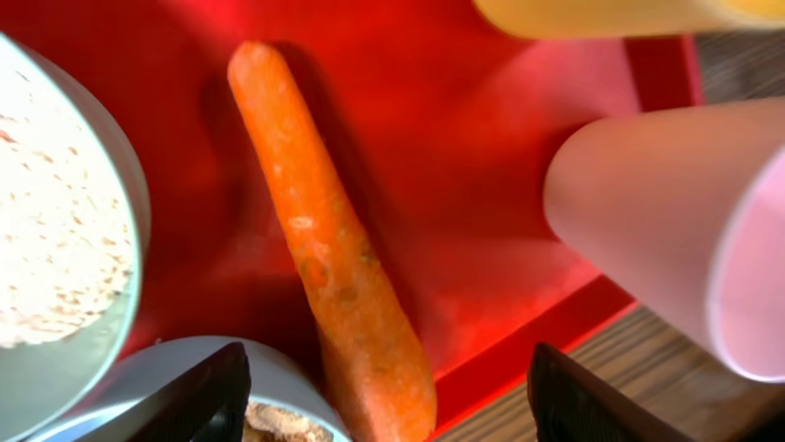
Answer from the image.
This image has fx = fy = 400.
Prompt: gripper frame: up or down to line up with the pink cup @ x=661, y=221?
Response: up

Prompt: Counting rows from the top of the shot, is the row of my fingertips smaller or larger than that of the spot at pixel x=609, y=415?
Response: smaller

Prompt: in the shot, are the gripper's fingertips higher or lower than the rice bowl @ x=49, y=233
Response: lower

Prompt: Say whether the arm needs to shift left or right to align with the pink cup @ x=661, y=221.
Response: right

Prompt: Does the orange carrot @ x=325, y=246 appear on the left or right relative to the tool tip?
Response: left

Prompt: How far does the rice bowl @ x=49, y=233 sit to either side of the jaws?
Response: left 0.106 m

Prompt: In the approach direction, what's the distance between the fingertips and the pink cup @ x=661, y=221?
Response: 0.018 m

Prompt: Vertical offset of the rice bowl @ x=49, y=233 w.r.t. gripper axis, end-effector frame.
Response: up 0.015 m

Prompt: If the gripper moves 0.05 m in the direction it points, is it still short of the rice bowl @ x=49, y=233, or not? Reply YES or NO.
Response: NO

